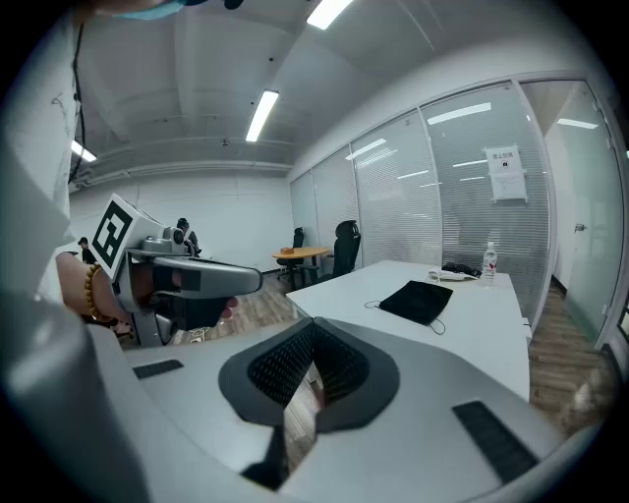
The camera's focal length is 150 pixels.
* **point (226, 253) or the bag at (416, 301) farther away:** point (226, 253)
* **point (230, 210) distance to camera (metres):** 3.15
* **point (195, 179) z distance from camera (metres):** 2.69
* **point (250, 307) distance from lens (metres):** 2.09
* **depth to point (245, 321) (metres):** 1.71
